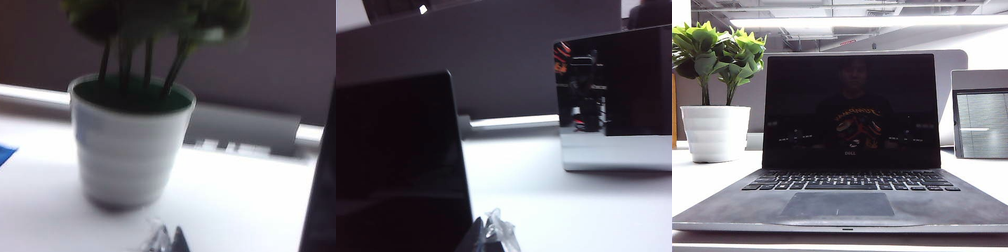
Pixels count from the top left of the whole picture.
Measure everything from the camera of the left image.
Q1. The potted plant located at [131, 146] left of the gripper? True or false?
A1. true

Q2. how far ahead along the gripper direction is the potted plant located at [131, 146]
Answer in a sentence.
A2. Along the gripper's pointing direction, the potted plant located at [131, 146] lies ahead of the fingertips by 235 millimeters.

